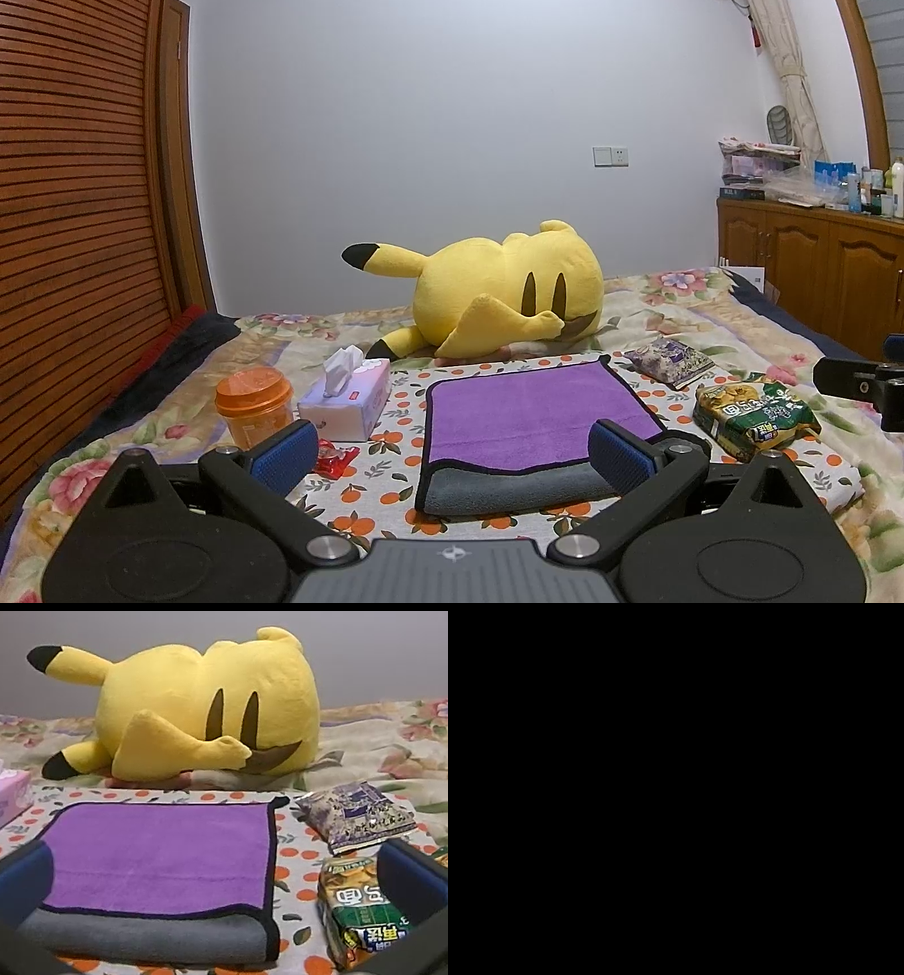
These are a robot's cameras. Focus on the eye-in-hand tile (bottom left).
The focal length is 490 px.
Query: What's the z-distance of the green packet at [361, 910] from the camera? Roughly is fine.
Result: 37 cm
Query: Is pixel [342, 777] set back farther from the camera than pixel [444, 617]?
Result: no
Query: camera to pixel [81, 831] distance pls
Roughly is fine.
Result: 61 cm
Query: Give me the depth of pixel [182, 926]. Roughly is fine.
Result: 40 cm
Query: What's the z-distance of pixel [308, 704] from the camera? Roughly is fine.
Result: 77 cm
Query: Is the camera closer to pixel [200, 867] than to pixel [108, 745]?
Result: yes
